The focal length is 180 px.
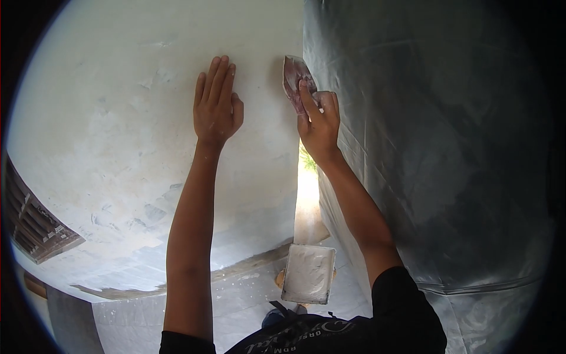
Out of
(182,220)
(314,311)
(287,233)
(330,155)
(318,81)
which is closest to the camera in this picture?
(182,220)

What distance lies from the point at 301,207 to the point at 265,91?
4.989 ft

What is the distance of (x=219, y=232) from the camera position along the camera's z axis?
0.68m

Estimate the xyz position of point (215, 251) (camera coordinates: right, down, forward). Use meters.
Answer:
(-0.342, 0.357, 0.826)

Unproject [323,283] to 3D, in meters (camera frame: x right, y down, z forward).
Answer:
(0.235, 0.593, 0.910)

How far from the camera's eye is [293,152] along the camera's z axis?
495 millimetres

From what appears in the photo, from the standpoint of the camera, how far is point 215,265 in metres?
0.98

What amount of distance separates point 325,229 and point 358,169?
1324 millimetres

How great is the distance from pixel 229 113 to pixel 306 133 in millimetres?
136

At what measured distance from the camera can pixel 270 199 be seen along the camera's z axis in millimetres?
630

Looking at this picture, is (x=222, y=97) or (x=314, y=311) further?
(x=314, y=311)

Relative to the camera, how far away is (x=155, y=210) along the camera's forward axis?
0.43 m

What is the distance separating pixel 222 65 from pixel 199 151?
0.16 metres

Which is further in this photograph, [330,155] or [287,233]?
[287,233]

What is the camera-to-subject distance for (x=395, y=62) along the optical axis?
2.180 feet

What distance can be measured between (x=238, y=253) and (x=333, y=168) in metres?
0.83

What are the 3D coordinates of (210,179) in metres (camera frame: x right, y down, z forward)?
(-0.131, -0.003, 0.311)

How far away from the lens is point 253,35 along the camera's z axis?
0.742ft

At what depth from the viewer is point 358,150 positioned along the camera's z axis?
378mm

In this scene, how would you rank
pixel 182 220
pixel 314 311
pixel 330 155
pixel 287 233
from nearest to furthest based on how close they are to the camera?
1. pixel 182 220
2. pixel 330 155
3. pixel 287 233
4. pixel 314 311

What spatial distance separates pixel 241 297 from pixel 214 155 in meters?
1.38

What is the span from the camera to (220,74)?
245 mm
